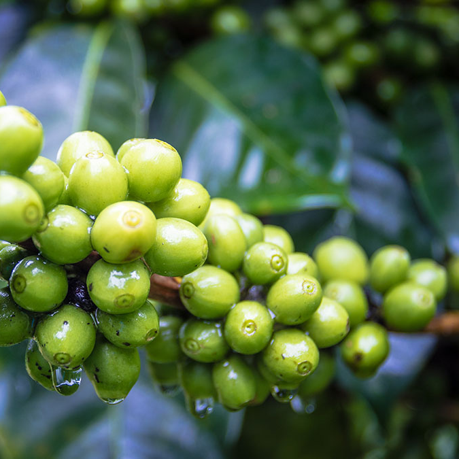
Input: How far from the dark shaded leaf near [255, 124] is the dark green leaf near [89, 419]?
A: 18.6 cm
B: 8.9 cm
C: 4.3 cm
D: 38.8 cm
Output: B
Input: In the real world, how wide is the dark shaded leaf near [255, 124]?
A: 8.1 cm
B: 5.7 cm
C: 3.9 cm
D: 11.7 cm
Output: B
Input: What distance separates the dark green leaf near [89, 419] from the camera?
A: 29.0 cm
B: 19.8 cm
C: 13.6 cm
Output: B
